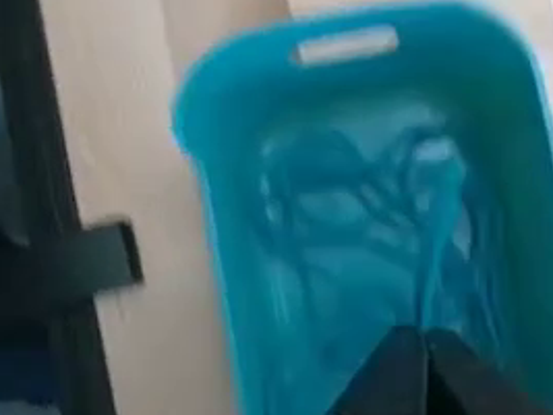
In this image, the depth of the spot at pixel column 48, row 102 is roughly 26.3 cm.
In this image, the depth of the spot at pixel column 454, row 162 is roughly 23.5 cm.
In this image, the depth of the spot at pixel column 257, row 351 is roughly 22.7 cm.
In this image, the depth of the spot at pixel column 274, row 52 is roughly 20.0 cm.
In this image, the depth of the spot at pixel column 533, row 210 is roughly 19.6 cm.
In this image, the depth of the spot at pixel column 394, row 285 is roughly 23.6 cm.
